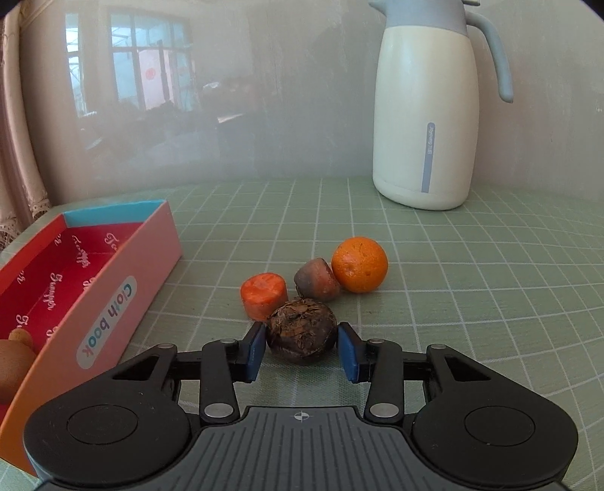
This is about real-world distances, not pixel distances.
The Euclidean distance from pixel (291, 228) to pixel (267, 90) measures 0.23 m.
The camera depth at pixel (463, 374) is 0.08 m.
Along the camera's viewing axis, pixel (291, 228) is 0.29 m out.
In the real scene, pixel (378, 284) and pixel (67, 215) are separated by 0.34 m, point to point.
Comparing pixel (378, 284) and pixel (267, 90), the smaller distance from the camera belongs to pixel (378, 284).
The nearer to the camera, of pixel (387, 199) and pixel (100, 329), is pixel (100, 329).
